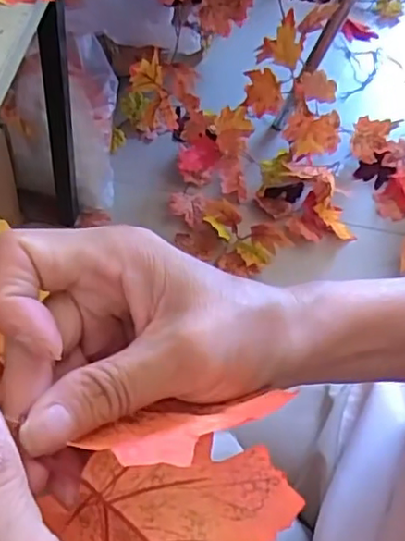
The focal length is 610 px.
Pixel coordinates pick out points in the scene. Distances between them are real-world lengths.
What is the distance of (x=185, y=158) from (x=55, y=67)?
0.321m

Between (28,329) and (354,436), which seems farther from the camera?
(354,436)

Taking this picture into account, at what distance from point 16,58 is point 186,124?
3.190 feet

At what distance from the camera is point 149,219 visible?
1214mm

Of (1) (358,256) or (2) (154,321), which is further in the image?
(1) (358,256)

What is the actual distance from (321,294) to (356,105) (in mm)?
1392

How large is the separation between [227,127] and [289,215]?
0.697ft

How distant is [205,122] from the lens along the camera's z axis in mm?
1230

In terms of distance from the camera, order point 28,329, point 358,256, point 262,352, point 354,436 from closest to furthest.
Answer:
point 28,329, point 262,352, point 354,436, point 358,256

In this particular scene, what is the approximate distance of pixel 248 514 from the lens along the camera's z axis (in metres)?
0.190

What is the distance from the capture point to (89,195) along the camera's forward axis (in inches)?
45.72

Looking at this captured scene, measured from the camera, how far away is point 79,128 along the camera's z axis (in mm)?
1125

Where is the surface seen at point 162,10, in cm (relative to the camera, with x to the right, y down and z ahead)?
(-7.5, -47.5, 111.7)

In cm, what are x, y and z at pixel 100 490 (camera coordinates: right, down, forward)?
(-3.2, 6.8, 18.8)

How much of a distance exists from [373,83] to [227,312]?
1461 mm

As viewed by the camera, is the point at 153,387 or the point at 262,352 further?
the point at 262,352

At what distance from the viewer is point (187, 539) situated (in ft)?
0.619

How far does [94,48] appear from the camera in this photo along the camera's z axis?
3.973 feet

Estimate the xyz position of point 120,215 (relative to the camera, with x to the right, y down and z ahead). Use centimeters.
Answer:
(-16.3, -10.9, 120.8)

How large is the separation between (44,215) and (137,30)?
0.402m

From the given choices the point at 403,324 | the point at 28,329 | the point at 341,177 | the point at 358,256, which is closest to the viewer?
the point at 28,329

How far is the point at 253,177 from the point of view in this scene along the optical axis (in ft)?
4.187

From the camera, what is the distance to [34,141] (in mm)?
1119
